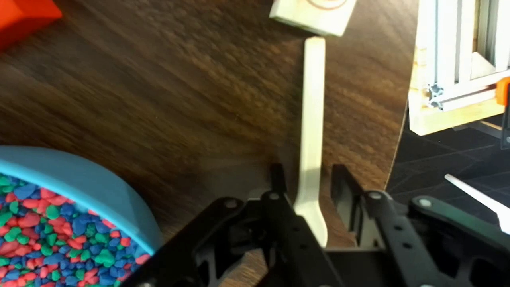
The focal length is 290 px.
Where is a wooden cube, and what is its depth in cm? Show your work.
Pixel: (314, 13)
Edge pixels: (271, 18), (349, 18)
Span in pixels = 349 - 271 = 78 px
Physical span ≈ 3.4 cm
Depth = focal length · physical span / span in pixels = 290 · 3.4 / 78 = 12.6 cm
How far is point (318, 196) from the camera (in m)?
0.188
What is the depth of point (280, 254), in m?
0.095
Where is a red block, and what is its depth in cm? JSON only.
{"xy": [26, 20], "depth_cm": 11.2}
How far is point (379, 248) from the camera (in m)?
0.097
